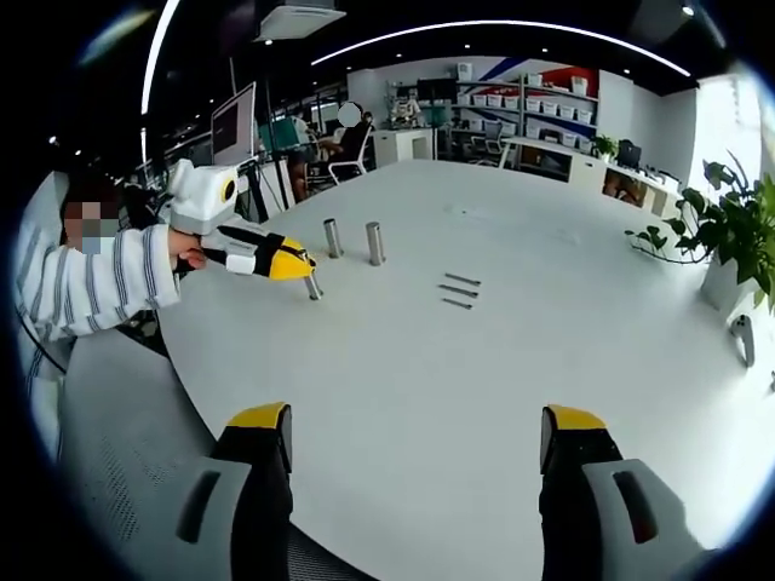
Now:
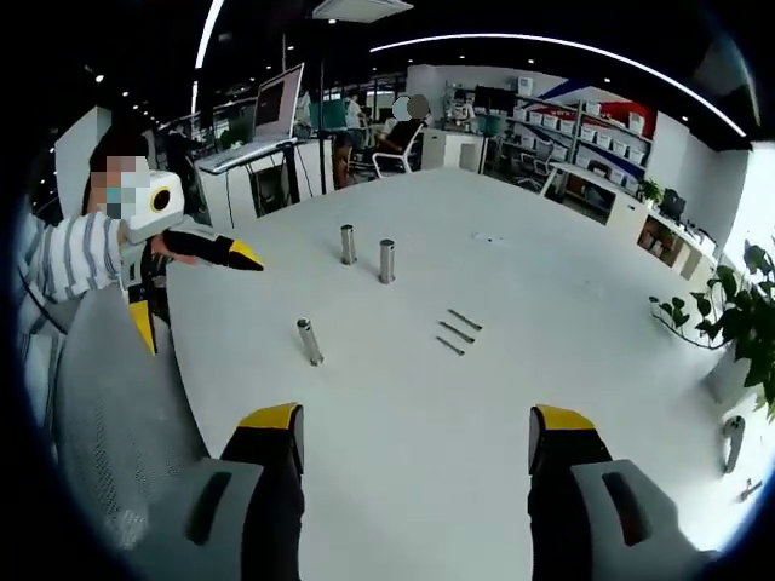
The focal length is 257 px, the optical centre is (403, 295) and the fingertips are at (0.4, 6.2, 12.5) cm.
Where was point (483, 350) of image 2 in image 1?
[487, 303]
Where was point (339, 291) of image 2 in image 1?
[335, 280]
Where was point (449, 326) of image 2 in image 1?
[450, 287]
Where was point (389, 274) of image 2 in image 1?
[379, 255]
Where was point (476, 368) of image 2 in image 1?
[483, 321]
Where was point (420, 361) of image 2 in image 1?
[432, 322]
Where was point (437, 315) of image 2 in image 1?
[436, 280]
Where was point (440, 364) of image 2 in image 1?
[450, 320]
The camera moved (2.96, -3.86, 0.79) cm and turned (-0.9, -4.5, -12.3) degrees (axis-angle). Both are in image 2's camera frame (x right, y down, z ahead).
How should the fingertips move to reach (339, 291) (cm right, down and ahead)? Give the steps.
Match in image 1: (335, 280)
Lens distortion: small
Corrected for the turn = (335, 280) rotated by (0.9, 4.5, 12.3) degrees = (361, 264)
Parallax in y = 264 − 291 = -27 px
Pixels from centre = 264 − 295 = -31 px
Depth = (focal length × move down − pixels from centre × move ahead) ÷ parallax = (257 × (-3.86) − (-31) × 0.79) ÷ (-27) = (-992.02 − (-24.49)) ÷ (-27) = -967.53 ÷ (-27) = 35.8 cm
Right of the camera ≈ -9.2 cm
Down from the camera ≈ -0.7 cm
Offset = (right, down, depth) − fingertips = (-9.2, -0.7, 35.8) − (0.4, 6.2, 12.5) = (-9.6, -6.9, 23.3) cm
Between the fingers? no
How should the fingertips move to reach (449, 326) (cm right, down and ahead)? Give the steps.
Match in image 1: (450, 287)
Lens distortion: small
Corrected for the turn = (450, 287) rotated by (0.9, 4.5, 12.3) degrees = (472, 295)
Parallax in y = 295 − 326 = -31 px
Pixels from centre = 295 − 295 = 0 px
Depth = (focal length × move down − pixels from centre × move ahead) ÷ parallax = (257 × (-3.86) − 0 × 0.79) ÷ (-31) = (-992.02 − 0) ÷ (-31) = -992.02 ÷ (-31) = 32.0 cm
Right of the camera = (x − centre x) × depth ÷ focal length = (449 − 403) × 32.0 ÷ 257 = 5.7 cm
Down from the camera = (y − centre y) × depth ÷ focal length = (326 − 295) × 32.0 ÷ 257 = 3.9 cm
Offset = (right, down, depth) − fingertips = (5.7, 3.9, 32.0) − (0.4, 6.2, 12.5) = (5.3, -2.3, 19.5) cm
Between the fingers? no
